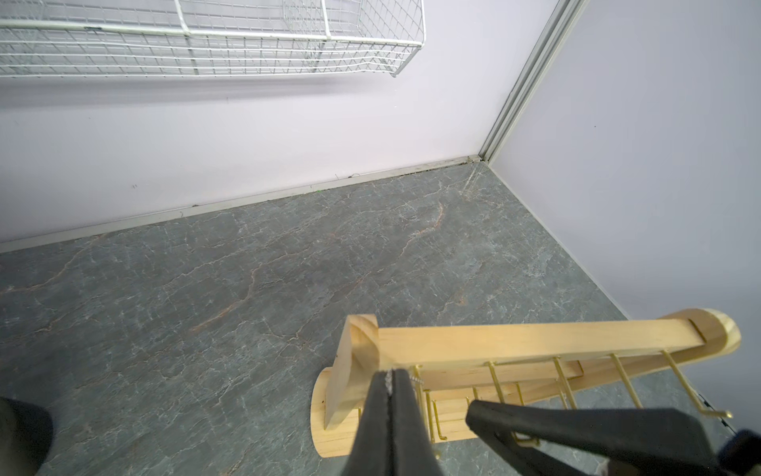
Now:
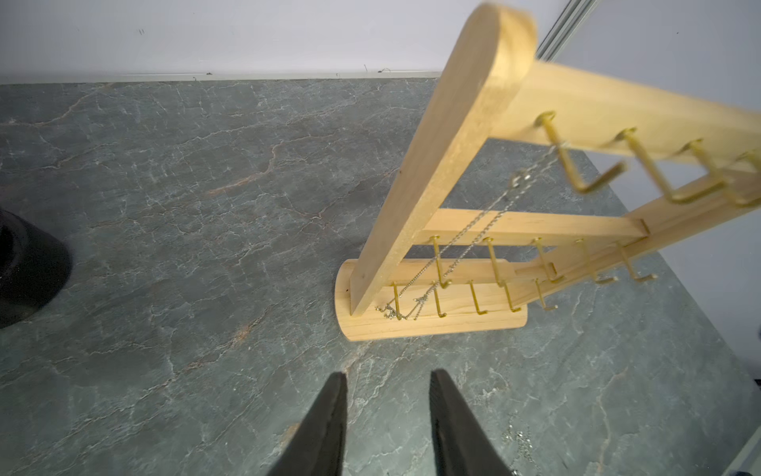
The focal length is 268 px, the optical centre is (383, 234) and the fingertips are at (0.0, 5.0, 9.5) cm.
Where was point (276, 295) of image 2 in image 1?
[255, 432]
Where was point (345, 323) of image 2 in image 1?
[319, 439]
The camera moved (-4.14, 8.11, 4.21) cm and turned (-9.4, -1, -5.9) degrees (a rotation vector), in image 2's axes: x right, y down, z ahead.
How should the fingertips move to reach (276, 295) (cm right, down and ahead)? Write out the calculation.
Match in image 1: (255, 432)
Lens distortion: small, but non-square pixels can throw off triangulation
Depth by eye ≈ 29.7 cm
Right of the camera ≈ -11.9 cm
Down from the camera ≈ 6.4 cm
Offset = (right, down, depth) - fingertips = (-11.9, 6.4, 29.7) - (0.0, 5.0, 9.5) = (-11.9, 1.4, 20.2) cm
Between the fingers? no
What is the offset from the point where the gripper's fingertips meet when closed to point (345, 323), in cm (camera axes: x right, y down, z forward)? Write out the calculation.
Match in image 1: (319, 439)
Lens distortion: small, but non-square pixels can throw off triangulation
Depth by eye ≈ 29.0 cm
Right of the camera ≈ -4.1 cm
Down from the camera ≈ 9.0 cm
Offset = (right, down, depth) - fingertips = (-4.1, 9.0, 29.0) - (0.0, 5.0, 9.5) = (-4.1, 4.0, 19.5) cm
Between the fingers? no
